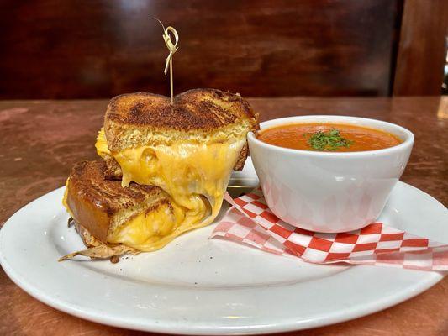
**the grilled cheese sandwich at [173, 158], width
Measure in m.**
0.123 metres

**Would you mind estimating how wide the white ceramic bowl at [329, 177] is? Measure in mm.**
90 millimetres

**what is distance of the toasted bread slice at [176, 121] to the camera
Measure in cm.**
44.7 centimetres

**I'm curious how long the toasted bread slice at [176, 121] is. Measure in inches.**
4.2 inches

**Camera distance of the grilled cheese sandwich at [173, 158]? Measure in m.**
0.440 metres

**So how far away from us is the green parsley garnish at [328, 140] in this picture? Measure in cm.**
43.3 centimetres

